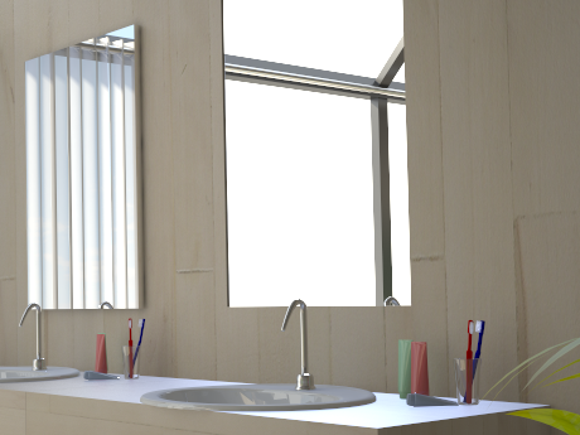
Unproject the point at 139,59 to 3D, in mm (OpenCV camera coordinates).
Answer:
(-463, -483, 3410)

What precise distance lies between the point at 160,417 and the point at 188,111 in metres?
1.10

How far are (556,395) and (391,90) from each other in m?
0.81

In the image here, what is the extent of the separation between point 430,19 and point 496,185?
0.43 meters

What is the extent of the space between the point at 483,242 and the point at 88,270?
1511 mm

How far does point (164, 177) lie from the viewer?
3.31 m

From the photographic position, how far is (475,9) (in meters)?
2.52

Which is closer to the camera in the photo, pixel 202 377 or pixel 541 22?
pixel 541 22

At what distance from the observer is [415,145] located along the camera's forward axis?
103 inches

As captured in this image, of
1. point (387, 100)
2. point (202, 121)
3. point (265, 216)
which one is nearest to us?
point (387, 100)

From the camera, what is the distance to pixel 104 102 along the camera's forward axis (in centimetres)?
351

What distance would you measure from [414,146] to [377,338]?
464 millimetres

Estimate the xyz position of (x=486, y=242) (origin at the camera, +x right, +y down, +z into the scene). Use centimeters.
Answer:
(42, 6, 248)

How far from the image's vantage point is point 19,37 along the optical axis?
3945mm

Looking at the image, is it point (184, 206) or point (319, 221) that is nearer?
point (319, 221)

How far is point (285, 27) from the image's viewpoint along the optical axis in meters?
2.96

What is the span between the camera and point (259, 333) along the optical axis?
9.81 feet

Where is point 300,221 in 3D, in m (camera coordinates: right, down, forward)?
(0.03, 0.01, 2.90)

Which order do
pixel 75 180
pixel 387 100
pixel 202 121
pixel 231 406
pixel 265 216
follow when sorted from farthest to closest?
pixel 75 180 > pixel 202 121 > pixel 265 216 > pixel 387 100 > pixel 231 406

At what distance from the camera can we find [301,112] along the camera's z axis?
2.91 m

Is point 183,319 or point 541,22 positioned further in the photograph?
point 183,319

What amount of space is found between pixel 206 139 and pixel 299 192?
16.1 inches

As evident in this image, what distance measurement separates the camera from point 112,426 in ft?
8.38
